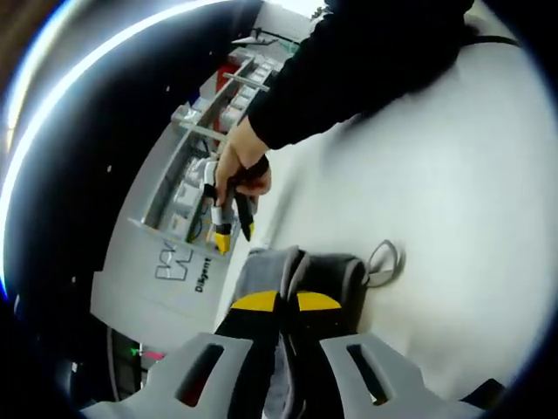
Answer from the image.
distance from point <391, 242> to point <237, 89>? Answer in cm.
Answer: 442.8 cm.
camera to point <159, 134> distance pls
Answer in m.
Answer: 2.696 m.
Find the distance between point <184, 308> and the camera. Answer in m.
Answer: 2.113 m.
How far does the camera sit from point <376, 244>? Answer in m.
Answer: 0.126 m.
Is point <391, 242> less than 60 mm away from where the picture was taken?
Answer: No.
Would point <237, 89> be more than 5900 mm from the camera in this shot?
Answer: No.
